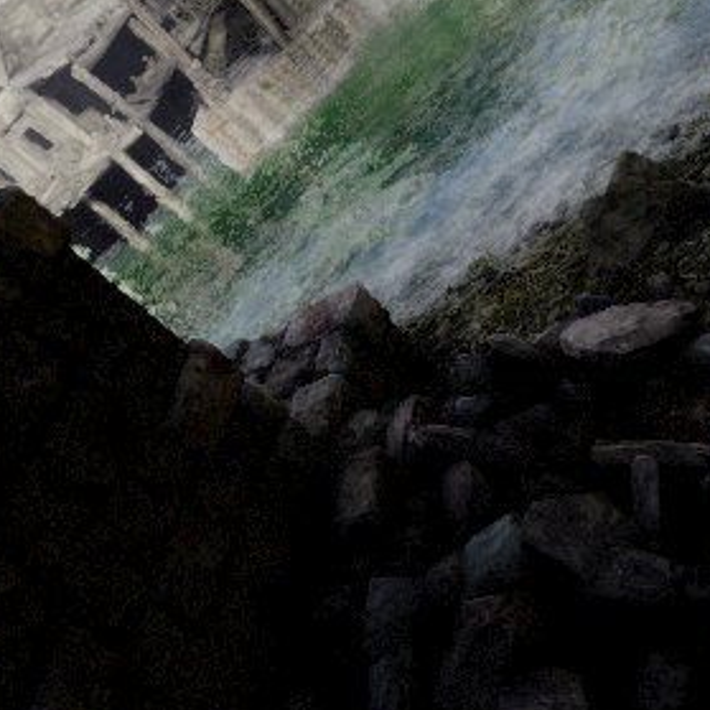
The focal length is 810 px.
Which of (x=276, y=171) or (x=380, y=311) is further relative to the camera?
(x=276, y=171)

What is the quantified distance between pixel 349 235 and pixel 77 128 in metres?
17.7

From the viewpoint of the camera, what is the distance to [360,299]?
747 centimetres

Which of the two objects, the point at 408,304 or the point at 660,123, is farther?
the point at 408,304

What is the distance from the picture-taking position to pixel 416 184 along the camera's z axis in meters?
14.4

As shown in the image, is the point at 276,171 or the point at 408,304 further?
the point at 276,171

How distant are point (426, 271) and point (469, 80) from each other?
7.20m

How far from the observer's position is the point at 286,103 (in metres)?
24.2

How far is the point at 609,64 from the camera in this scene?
11895 mm

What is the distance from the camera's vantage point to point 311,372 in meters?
7.06

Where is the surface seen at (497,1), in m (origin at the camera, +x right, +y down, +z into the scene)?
(3.30, -8.00, 18.39)

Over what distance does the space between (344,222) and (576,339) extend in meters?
11.2

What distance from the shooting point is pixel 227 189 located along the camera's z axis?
24728 mm

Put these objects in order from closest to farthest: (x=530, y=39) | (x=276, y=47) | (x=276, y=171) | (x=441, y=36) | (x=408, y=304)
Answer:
(x=408, y=304)
(x=530, y=39)
(x=441, y=36)
(x=276, y=171)
(x=276, y=47)

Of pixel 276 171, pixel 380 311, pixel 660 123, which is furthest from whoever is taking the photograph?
pixel 276 171

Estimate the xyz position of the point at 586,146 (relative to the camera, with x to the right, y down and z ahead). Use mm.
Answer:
(2943, -2630, 10037)

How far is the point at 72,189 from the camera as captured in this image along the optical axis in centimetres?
2785

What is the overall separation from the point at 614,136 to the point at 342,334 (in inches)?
186

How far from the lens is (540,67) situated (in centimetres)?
1400

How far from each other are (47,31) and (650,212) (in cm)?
3010

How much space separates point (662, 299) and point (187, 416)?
3451 millimetres

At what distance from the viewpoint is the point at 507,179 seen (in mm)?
11324

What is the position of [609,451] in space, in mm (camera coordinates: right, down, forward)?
(1412, 528, 4332)
